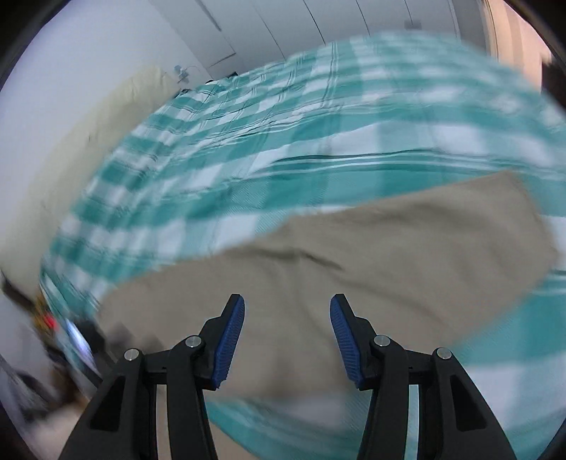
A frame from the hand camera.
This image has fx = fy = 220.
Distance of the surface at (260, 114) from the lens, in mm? 559
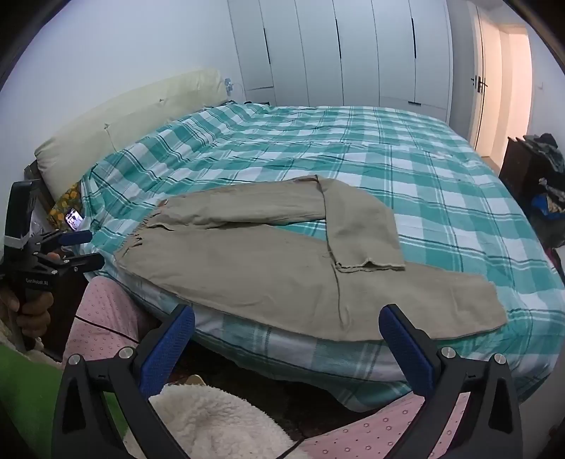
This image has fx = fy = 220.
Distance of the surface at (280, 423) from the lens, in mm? 549
